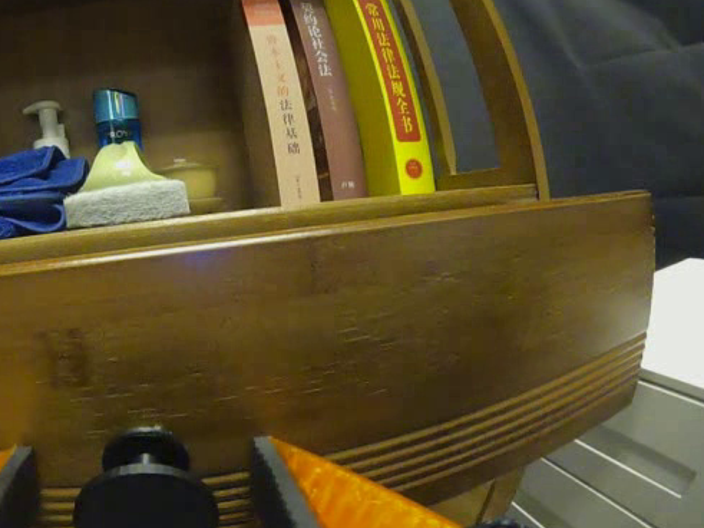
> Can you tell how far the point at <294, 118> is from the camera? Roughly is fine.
46 centimeters
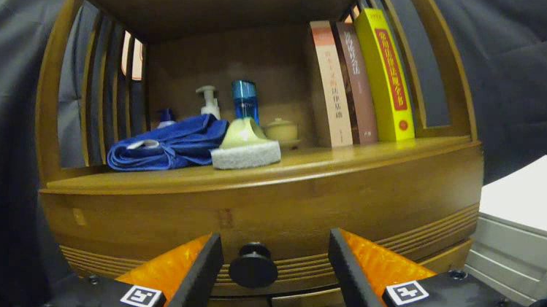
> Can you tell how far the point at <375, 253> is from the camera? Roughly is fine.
11 centimeters
